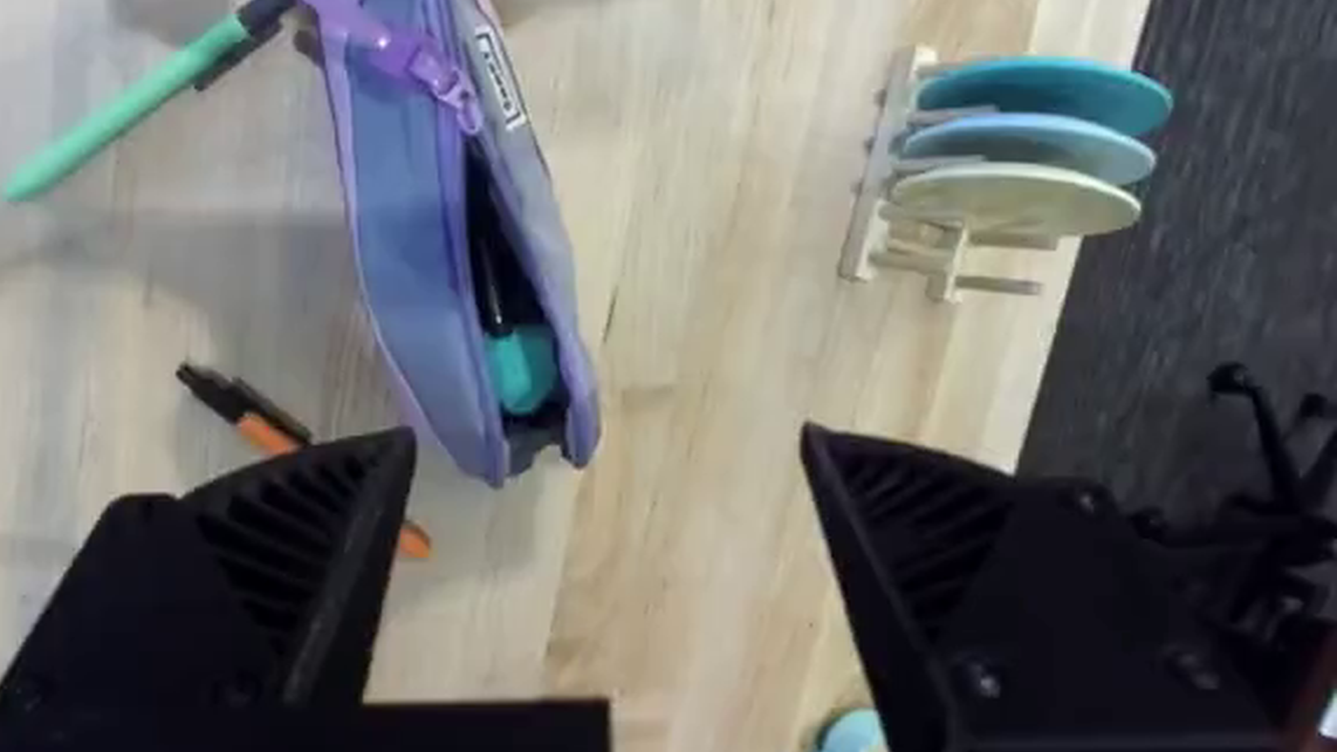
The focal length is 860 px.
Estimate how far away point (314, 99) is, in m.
0.37
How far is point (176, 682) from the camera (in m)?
0.11
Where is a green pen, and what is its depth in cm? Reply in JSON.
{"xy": [221, 48], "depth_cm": 34.2}
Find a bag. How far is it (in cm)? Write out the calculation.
Pixel: (455, 214)
Opposite edges: (354, 241), (553, 199)
Size in the image = √((553 − 354)² + (241 − 199)²) = 203 px
True size ≈ 8.0 cm
Distance = focal length × true size ÷ size in the image = 860 × 8.0 ÷ 203 = 33.9 cm
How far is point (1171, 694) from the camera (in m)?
0.11
